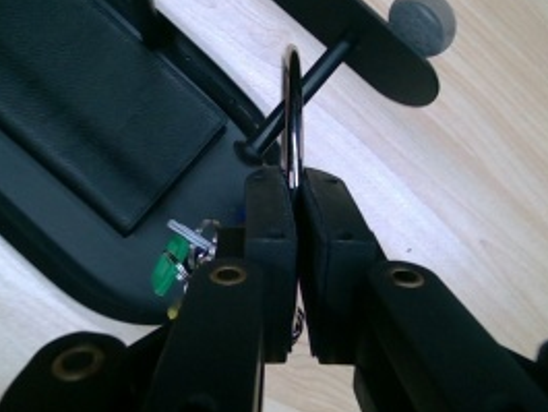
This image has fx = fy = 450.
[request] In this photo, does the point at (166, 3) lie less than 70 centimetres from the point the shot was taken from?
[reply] yep
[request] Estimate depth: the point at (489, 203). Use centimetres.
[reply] 31.8 centimetres
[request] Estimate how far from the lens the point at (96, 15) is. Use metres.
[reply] 0.280 metres
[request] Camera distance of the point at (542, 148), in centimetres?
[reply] 32.6 centimetres
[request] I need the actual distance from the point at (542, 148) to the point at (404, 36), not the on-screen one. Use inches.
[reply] 5.0 inches
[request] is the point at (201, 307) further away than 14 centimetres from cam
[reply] nope
